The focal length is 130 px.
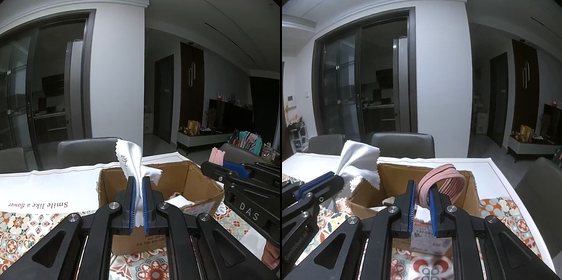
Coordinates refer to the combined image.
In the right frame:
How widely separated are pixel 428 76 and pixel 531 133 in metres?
2.01

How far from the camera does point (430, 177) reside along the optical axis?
118 millimetres

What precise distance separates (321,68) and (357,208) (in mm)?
2152

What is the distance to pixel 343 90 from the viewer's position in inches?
57.94

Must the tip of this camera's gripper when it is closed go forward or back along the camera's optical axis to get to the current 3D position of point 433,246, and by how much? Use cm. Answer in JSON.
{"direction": "forward", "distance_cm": 6.2}

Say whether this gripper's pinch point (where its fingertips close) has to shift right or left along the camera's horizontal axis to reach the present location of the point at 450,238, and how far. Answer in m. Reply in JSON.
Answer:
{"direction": "right", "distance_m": 0.046}

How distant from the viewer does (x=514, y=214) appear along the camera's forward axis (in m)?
0.29

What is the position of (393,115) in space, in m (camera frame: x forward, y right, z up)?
(3.352, -0.735, 0.631)

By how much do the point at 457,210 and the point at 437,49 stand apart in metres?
1.47

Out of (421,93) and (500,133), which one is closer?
(421,93)

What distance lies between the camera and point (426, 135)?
0.69 m

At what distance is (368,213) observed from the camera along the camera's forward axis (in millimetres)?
182

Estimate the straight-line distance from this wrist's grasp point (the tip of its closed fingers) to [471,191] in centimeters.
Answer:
16.6

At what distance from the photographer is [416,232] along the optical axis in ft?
0.57

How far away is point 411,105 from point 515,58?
6.984ft

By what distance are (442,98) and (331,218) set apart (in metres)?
1.33

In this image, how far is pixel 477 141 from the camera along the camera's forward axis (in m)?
2.96

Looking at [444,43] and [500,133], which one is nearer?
[444,43]

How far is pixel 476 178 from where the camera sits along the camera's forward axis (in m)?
0.49

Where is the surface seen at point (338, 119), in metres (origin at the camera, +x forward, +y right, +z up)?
(1.611, -1.192, 0.308)

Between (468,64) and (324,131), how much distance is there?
2.17m

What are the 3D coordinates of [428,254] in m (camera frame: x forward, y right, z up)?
(0.213, 0.014, -0.252)

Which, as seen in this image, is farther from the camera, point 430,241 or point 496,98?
point 496,98

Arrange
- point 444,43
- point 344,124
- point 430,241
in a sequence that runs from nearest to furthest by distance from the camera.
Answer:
1. point 430,241
2. point 444,43
3. point 344,124

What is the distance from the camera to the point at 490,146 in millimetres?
2627

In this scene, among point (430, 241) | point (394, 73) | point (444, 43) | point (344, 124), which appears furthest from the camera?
point (344, 124)

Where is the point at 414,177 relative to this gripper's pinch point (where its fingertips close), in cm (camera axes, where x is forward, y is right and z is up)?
(18.3, -1.8, -4.4)
